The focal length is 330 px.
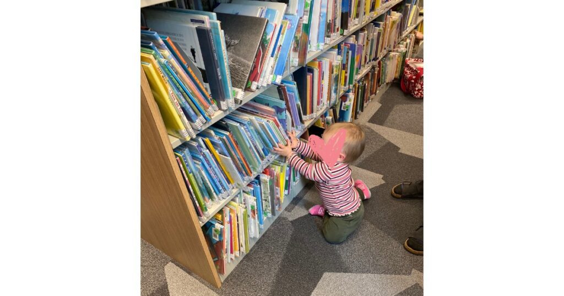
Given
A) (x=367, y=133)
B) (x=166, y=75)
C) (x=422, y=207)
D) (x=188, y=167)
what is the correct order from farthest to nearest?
(x=367, y=133) → (x=422, y=207) → (x=188, y=167) → (x=166, y=75)

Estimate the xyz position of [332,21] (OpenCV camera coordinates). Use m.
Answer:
(0.27, -0.68, 1.77)

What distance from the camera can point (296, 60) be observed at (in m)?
1.54

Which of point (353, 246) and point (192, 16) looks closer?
point (192, 16)

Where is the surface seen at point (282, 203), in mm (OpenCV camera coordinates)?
(2, 315, 1871)

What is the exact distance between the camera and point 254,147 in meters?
1.41

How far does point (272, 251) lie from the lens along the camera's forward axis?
1.68m

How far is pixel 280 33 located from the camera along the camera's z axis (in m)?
1.25

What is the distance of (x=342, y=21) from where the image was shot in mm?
1898

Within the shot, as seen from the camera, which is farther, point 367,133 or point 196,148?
point 367,133

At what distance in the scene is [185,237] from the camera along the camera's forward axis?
4.55ft

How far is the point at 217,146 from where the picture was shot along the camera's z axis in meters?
1.26

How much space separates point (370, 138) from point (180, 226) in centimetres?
170

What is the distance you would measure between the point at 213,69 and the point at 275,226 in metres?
1.03

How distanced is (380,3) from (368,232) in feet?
5.63

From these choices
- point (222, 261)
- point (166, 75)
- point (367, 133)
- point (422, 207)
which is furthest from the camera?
point (367, 133)

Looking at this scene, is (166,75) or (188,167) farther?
(188,167)

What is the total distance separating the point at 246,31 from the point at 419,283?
132 cm

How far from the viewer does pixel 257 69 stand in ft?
4.05

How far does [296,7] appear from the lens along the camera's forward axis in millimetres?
1377

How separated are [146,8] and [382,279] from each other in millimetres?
1481

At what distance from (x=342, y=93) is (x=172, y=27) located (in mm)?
1367

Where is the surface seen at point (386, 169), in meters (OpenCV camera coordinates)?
(0.71, 0.14, 2.25)
